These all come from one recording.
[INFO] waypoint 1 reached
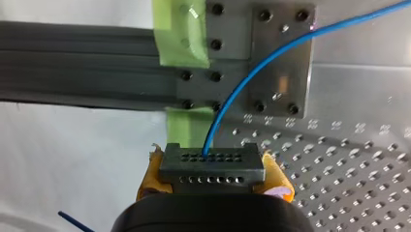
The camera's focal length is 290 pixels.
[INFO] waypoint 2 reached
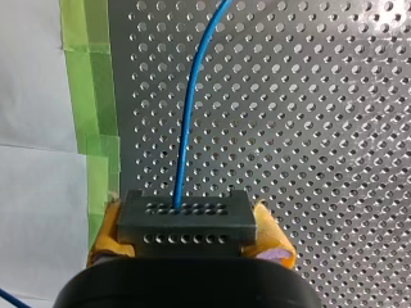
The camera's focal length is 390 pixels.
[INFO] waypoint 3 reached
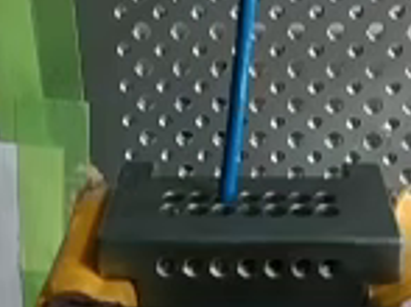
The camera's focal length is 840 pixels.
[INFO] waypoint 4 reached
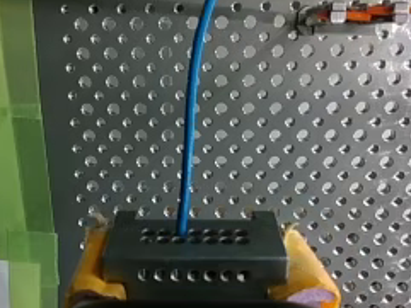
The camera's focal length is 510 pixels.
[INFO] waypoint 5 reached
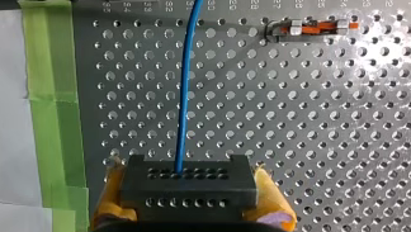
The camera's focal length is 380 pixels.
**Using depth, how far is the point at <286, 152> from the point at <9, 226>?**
Somewhere around 31.5 cm.

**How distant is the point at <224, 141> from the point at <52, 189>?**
Best guess: 19.2 cm.

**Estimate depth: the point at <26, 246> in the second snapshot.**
51.7 cm, roughly.

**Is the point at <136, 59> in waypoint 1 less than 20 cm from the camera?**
No

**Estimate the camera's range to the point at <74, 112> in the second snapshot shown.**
That's 43.5 cm.

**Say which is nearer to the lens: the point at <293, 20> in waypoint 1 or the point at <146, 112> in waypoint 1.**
It's the point at <293, 20> in waypoint 1.

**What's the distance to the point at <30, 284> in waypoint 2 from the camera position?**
The point at <30, 284> in waypoint 2 sits about 54.1 cm away.

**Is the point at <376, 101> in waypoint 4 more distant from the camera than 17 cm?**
Yes

